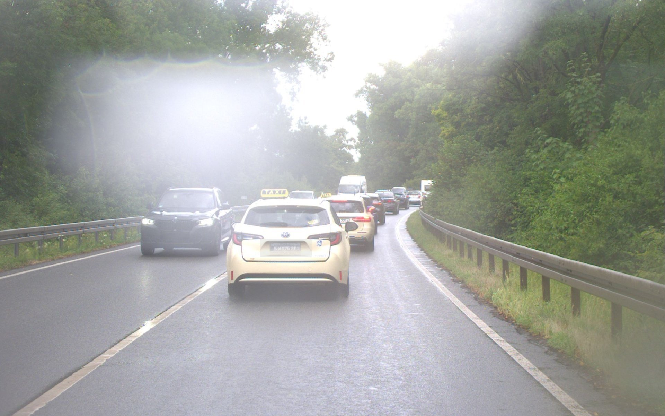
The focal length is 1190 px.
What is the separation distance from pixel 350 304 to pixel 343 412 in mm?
8048

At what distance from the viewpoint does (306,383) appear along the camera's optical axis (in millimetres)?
9560

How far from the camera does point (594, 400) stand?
8.90 meters

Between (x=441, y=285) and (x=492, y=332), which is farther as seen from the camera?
(x=441, y=285)

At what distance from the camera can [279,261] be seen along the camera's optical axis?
16.1 meters

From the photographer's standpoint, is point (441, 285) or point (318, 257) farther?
point (441, 285)

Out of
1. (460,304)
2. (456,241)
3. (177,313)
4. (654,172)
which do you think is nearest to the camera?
(177,313)

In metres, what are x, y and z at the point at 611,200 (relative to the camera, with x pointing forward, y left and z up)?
(20.93, -4.96, 0.05)

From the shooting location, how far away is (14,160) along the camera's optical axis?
3640cm

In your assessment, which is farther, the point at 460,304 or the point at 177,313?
the point at 460,304

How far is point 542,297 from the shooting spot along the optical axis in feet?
52.6

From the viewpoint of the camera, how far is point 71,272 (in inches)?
885

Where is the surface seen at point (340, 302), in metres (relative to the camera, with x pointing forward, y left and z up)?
(16.61, -0.15, -1.38)

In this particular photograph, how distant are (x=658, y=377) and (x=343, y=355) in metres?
2.98

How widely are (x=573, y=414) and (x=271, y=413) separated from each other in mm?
2117

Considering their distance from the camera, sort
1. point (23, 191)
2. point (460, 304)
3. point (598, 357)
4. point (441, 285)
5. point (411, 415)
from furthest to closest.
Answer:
1. point (23, 191)
2. point (441, 285)
3. point (460, 304)
4. point (598, 357)
5. point (411, 415)

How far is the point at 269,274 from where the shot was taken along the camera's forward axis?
1606cm

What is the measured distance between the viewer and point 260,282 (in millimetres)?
16101

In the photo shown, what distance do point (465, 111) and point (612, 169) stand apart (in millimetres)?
38361

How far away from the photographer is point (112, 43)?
38.6 m

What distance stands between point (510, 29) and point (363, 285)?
41.8ft

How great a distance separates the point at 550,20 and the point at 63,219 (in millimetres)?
14707

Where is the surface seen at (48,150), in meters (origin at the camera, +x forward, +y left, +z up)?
(39.91, 9.48, 1.78)
